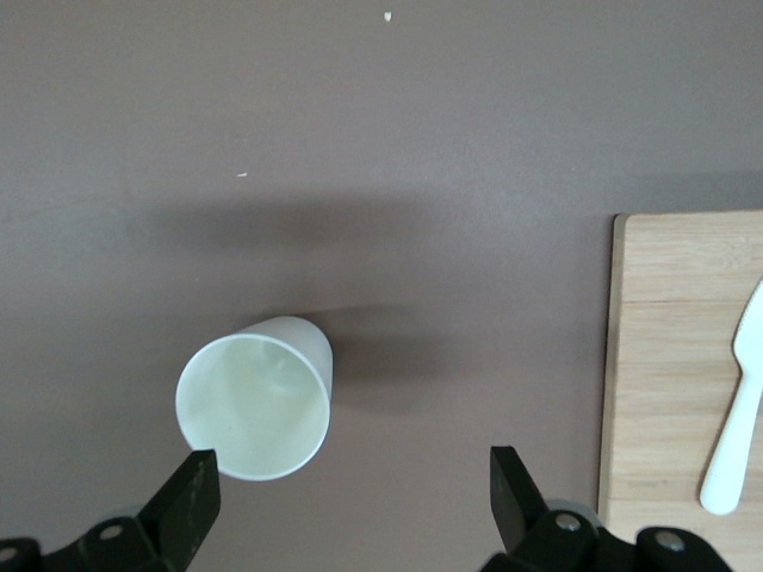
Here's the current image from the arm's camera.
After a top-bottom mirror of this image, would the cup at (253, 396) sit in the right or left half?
left
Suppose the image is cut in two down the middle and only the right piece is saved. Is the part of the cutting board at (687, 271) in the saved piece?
yes
